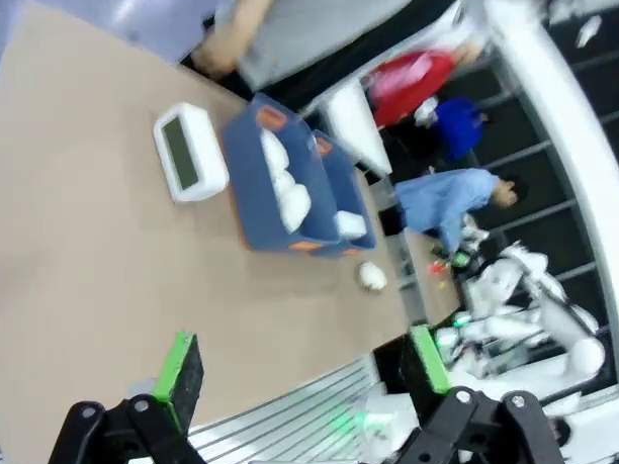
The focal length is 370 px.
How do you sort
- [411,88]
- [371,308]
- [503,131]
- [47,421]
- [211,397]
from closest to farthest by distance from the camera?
1. [47,421]
2. [211,397]
3. [371,308]
4. [411,88]
5. [503,131]

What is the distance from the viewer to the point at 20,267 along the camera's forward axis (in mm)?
281

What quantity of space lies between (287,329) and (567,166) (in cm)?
463.5

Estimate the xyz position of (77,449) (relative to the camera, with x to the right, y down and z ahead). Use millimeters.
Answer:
(-65, 61, 75)

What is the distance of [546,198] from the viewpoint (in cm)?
407.8

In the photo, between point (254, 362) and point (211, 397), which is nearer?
point (211, 397)

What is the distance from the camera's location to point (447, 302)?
2.391m

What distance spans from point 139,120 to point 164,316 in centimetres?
28.6

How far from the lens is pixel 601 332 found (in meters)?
3.405

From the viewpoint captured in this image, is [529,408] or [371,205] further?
[371,205]

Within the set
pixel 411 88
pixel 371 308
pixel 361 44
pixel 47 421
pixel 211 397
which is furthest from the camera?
pixel 411 88

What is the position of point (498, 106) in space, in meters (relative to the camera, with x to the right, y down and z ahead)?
(2.668, -1.782, 4.516)

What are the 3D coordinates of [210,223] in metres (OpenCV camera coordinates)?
(-0.151, -0.013, 0.550)

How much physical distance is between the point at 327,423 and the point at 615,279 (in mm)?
4243

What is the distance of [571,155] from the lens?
3.650 meters

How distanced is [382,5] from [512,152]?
15.139ft

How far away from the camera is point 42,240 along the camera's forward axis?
0.312 meters

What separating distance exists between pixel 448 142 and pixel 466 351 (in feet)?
6.514

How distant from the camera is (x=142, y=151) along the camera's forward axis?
1.551 feet

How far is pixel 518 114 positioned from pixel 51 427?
547.2 cm

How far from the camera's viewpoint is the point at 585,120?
11.632 ft

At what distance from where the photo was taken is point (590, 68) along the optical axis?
3.422 m

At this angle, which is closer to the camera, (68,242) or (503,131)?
(68,242)
